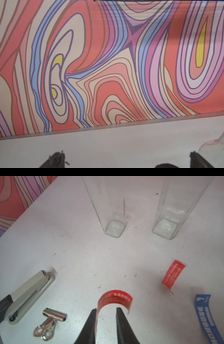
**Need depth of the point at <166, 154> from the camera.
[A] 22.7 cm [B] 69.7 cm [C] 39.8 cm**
[C]

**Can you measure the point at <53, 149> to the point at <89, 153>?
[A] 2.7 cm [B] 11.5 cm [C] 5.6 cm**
[B]

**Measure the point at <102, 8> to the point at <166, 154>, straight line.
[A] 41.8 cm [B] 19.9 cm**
[A]

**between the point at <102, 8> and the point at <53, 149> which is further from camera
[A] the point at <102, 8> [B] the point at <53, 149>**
[B]

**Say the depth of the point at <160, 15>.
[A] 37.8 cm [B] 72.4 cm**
[A]

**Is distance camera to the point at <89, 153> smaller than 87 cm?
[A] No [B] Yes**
[B]

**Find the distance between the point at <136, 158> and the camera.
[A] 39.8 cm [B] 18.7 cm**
[A]

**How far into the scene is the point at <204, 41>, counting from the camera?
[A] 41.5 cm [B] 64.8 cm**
[A]

